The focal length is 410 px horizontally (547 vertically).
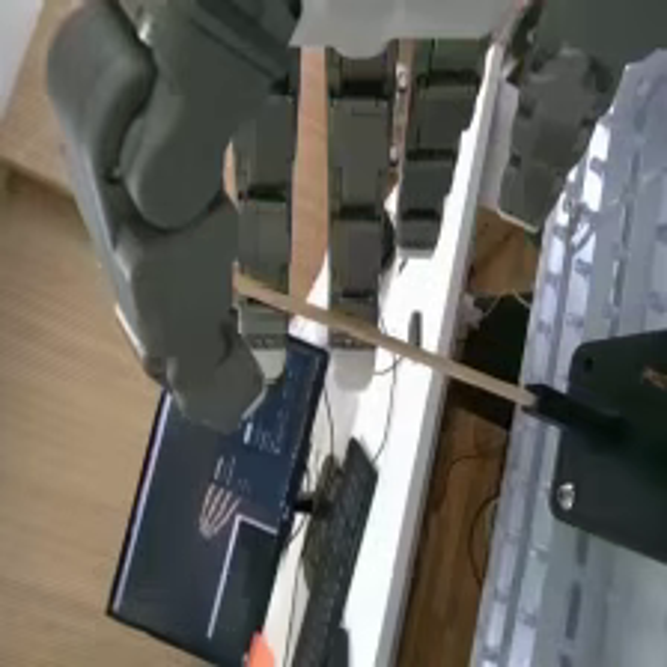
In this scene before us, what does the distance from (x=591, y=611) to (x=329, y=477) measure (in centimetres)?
71.7

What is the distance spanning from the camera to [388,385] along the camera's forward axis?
0.704 m

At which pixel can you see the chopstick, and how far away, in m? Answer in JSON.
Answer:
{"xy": [445, 364], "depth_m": 0.181}

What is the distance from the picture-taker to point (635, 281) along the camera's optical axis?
20.2cm

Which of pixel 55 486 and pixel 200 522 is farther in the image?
pixel 55 486

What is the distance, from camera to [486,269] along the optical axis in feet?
6.247

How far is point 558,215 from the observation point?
0.264 meters

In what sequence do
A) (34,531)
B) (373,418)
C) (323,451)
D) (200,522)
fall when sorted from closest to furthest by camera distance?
(373,418), (200,522), (323,451), (34,531)

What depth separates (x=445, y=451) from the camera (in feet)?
6.105

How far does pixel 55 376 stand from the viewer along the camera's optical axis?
233.1cm

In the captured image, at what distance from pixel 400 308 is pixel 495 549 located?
51.8 centimetres

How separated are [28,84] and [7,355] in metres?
1.143

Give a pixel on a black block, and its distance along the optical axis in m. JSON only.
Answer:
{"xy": [626, 448], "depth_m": 0.165}

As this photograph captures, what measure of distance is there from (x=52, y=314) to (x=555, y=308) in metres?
2.767

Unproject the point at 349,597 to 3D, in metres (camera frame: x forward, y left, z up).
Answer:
(0.633, -0.019, -0.312)

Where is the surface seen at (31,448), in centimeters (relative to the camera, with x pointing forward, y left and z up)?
(227.7, 172.7, -49.4)

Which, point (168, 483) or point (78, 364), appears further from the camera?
point (78, 364)

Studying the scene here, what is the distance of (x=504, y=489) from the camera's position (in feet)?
0.827

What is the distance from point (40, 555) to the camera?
2.241 meters
